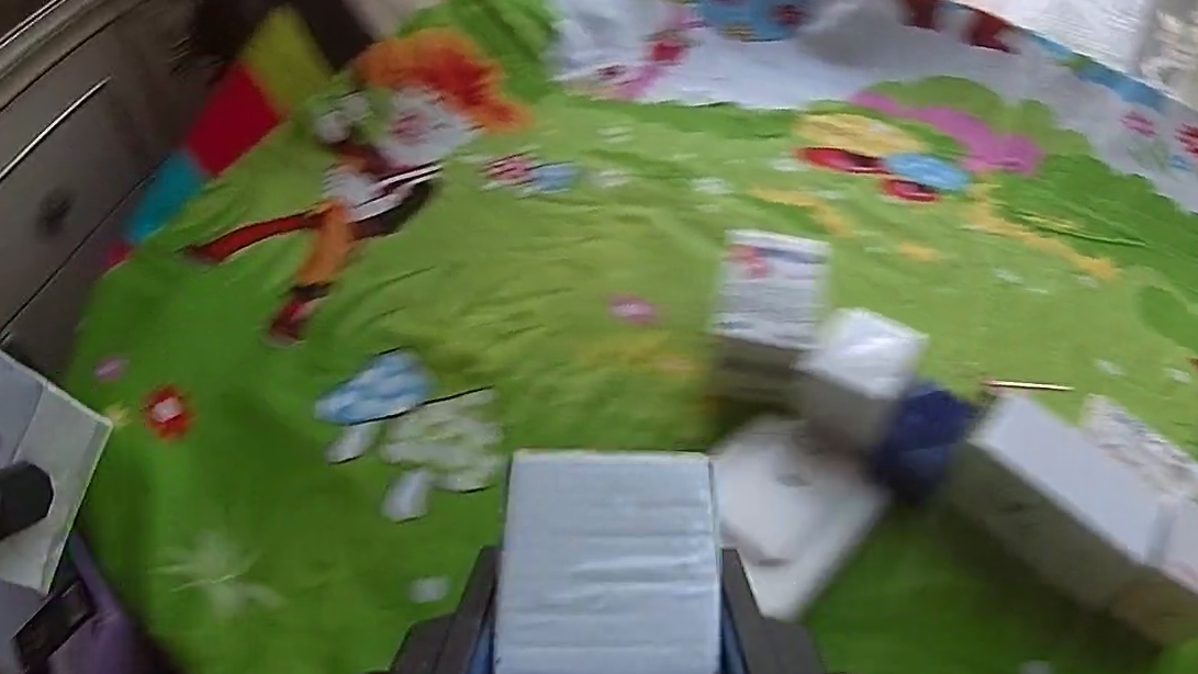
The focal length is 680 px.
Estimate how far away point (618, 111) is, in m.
0.450
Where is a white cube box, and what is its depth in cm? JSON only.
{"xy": [609, 575], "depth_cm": 9.7}
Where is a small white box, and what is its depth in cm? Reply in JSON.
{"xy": [860, 367], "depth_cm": 23.2}
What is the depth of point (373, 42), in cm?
40.6
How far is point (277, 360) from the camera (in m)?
0.320
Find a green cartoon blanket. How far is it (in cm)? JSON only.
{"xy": [457, 258], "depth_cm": 35.9}
